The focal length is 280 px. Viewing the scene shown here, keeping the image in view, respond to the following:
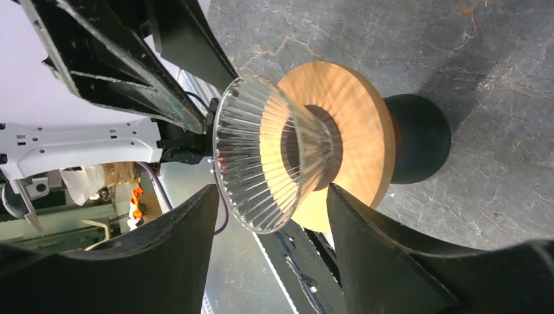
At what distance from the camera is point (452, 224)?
0.264 metres

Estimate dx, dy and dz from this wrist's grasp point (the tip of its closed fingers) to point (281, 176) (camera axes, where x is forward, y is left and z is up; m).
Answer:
(0.065, -0.006, 0.003)

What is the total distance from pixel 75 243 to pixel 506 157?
673.0cm

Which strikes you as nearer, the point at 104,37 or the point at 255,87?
the point at 104,37

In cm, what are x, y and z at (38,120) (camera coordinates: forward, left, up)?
(66.9, 57.0, 9.0)

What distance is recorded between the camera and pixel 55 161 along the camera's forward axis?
387 millimetres

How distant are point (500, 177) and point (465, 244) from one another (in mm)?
69

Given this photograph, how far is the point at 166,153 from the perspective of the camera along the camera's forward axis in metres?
0.459

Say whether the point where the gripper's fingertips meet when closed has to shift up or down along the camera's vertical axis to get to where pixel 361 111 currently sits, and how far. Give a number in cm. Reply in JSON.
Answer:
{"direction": "up", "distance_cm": 4.5}

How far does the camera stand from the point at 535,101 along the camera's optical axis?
0.211 metres

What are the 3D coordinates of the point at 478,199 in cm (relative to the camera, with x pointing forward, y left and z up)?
(24.5, -17.8, -3.7)

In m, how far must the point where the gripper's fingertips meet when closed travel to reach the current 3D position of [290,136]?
0.070

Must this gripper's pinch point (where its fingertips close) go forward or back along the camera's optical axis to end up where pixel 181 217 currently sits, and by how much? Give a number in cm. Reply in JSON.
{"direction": "back", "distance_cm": 5.1}

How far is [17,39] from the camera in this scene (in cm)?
54.2

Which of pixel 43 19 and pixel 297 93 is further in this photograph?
pixel 297 93

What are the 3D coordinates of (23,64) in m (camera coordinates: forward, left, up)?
(0.576, 0.521, 0.192)

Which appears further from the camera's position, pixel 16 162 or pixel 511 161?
pixel 16 162

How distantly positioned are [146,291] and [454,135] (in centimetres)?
27.6

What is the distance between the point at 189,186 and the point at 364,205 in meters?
0.727

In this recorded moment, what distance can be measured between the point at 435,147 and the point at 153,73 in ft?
0.795

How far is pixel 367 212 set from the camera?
0.337ft

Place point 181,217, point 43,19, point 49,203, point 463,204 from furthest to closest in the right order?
point 49,203 → point 463,204 → point 43,19 → point 181,217

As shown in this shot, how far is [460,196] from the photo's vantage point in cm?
25.6

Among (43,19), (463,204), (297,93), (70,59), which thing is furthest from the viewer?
(463,204)

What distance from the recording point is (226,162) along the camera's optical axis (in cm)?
20.8

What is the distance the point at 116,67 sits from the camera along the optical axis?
16.3 cm

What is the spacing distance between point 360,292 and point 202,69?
6.86 inches
